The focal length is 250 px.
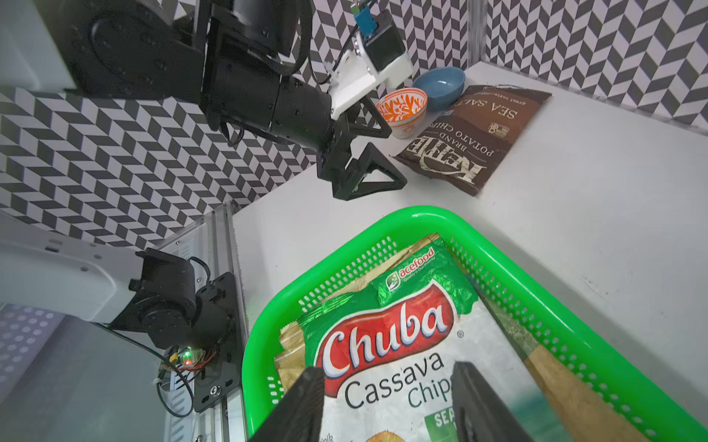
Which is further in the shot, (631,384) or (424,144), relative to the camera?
(424,144)

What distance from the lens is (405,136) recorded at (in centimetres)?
53.9

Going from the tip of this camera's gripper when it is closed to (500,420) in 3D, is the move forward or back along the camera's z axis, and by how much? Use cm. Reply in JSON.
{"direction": "back", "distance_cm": 3.3}

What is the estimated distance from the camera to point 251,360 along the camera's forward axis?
250 mm

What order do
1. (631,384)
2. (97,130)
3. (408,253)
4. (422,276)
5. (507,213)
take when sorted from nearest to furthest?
(631,384) → (422,276) → (408,253) → (507,213) → (97,130)

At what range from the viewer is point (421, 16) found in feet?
1.772

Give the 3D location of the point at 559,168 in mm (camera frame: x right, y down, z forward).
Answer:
(296, -91, 387)

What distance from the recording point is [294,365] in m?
0.255

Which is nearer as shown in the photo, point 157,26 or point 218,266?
point 157,26

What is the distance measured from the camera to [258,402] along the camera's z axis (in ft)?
0.743

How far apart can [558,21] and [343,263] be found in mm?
567

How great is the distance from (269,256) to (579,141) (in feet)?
1.846

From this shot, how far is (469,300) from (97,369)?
0.602 meters

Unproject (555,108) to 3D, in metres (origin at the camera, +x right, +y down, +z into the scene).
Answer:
(0.349, -0.217, 0.467)

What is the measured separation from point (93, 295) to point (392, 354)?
0.296m

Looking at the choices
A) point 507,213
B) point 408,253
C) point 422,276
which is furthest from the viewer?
point 507,213

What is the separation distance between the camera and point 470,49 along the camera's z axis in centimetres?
64.2

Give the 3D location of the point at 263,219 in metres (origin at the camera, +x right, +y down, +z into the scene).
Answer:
(-0.223, -0.022, 0.515)

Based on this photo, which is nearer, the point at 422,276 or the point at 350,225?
the point at 422,276

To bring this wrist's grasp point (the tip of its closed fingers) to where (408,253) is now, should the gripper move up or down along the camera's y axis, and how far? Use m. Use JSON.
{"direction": "up", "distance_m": 0.026}

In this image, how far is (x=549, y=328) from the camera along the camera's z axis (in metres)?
0.200

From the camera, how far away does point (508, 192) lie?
38.6 centimetres

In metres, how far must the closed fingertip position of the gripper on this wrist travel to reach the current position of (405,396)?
0.134

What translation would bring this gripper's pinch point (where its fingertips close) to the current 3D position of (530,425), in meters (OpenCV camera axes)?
(0.106, 0.071, 0.068)

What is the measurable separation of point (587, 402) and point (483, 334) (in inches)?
2.88

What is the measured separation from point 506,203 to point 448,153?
0.128 metres

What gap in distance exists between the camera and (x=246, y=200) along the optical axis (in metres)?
0.603
